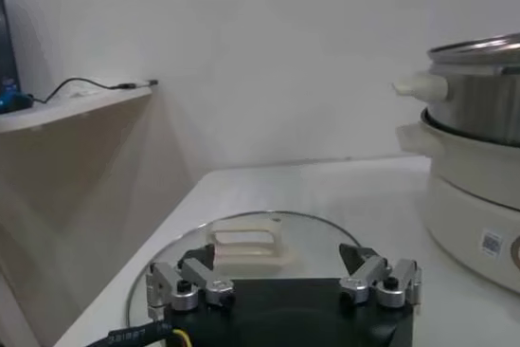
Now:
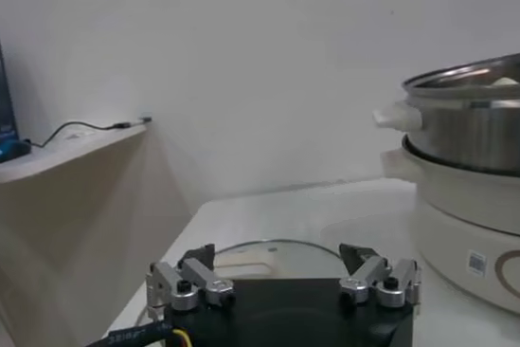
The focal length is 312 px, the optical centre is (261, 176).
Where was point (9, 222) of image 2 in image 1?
[11, 180]
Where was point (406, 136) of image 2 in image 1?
[426, 110]
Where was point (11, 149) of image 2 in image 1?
[12, 100]
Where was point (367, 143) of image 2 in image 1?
[379, 121]
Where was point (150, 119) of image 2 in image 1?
[156, 82]
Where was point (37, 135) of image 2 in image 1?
[40, 91]
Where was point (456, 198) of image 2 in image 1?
[475, 174]
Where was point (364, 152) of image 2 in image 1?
[375, 130]
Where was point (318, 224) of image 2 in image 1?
[323, 199]
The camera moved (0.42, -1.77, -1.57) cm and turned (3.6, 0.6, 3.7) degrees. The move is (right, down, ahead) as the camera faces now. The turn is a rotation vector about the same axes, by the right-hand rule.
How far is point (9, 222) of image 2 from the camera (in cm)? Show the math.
Match in image 1: (11, 180)
Lens distortion: small
Corrected for the turn = (11, 180) rotated by (-3.6, -0.6, -3.7) degrees = (6, 216)
Parallax in y = 216 - 222 = -6 px, too small to triangulate
Depth: about 86.3 cm
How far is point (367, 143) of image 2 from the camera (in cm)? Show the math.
Match in image 1: (379, 121)
Lens distortion: small
Corrected for the turn = (379, 121) rotated by (-3.6, -0.6, -3.7) degrees = (371, 134)
Parallax in y = 134 - 143 = -9 px, too small to triangulate
Depth: about 66.5 cm
